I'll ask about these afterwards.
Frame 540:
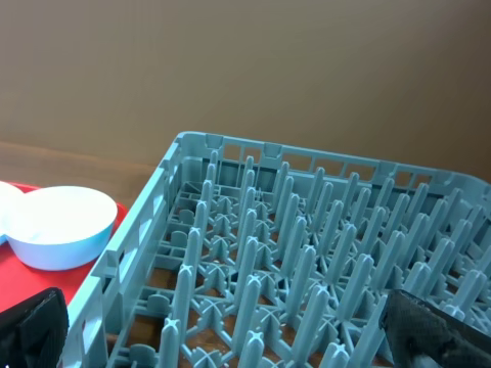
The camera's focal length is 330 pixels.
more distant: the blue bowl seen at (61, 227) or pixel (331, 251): pixel (331, 251)
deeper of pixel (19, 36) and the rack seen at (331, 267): pixel (19, 36)
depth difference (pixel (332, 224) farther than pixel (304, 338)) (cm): 18
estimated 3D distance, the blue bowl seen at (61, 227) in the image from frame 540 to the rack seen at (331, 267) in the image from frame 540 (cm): 31
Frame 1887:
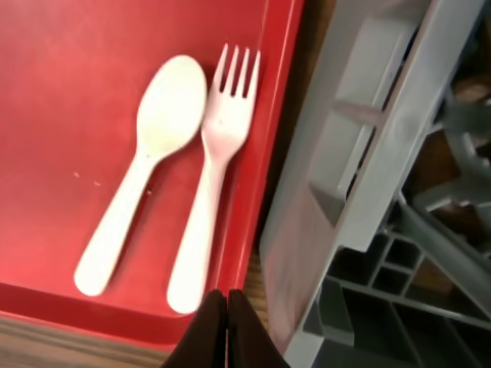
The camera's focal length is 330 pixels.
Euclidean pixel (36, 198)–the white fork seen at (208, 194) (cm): 11
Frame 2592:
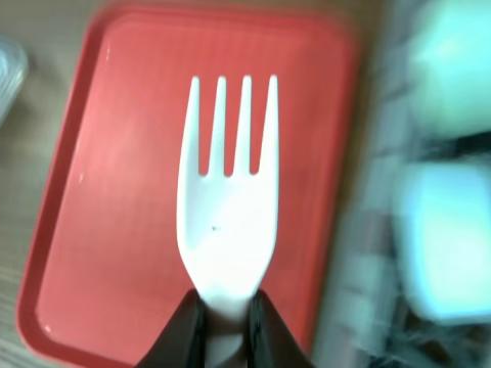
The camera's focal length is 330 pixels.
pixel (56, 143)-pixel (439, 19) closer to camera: pixel (439, 19)
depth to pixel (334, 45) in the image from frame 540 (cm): 55
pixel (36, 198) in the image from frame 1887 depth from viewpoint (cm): 20
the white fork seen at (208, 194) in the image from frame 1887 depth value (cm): 18
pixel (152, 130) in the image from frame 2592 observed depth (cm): 37
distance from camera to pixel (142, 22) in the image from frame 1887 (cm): 16
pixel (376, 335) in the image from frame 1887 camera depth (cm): 16
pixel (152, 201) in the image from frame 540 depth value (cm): 33
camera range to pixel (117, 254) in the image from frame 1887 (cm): 20
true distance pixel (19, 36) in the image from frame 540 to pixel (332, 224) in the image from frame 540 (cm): 60
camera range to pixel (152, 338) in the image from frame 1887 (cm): 21
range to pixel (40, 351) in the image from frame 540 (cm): 8
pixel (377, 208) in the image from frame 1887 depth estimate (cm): 9
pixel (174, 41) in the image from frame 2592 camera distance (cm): 38
